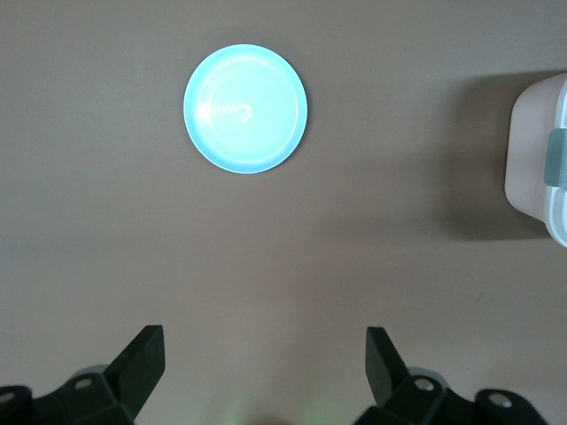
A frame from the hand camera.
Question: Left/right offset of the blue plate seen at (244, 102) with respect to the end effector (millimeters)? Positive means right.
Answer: -53

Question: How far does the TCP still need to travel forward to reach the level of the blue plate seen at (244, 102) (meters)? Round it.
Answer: 0.37

